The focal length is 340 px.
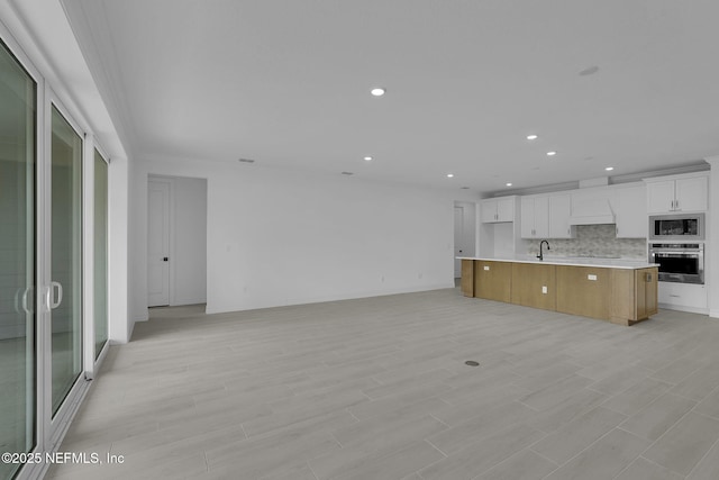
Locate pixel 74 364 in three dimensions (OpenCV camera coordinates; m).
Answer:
(-2.44, 1.07, 2.87)

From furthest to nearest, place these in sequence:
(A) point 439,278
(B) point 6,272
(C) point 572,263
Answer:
(A) point 439,278 > (C) point 572,263 > (B) point 6,272

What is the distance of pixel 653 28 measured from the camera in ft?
7.10

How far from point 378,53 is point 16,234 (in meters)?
2.46

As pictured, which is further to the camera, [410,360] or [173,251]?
[173,251]

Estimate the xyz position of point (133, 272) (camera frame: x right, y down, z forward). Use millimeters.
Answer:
(-3411, 491, 5062)

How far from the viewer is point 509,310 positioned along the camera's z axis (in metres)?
6.11

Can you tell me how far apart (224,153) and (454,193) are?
6139 millimetres

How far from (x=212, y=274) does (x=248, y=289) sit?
0.69 meters

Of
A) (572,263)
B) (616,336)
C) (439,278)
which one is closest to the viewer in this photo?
(616,336)

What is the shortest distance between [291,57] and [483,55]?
57.0 inches

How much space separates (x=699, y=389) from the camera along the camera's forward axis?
2.88 metres

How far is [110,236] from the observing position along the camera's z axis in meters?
4.14

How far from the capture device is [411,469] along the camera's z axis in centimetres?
187

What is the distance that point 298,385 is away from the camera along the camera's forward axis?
118 inches

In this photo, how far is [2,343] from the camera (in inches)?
63.3

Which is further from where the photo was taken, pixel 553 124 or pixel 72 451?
pixel 553 124

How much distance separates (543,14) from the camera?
6.69 feet

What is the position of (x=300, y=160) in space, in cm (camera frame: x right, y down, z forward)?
(-103, -140, 589)

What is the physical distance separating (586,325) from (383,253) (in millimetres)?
4220

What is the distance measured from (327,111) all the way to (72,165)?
7.70 ft

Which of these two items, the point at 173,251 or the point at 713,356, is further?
the point at 173,251

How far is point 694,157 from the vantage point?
5.57 m
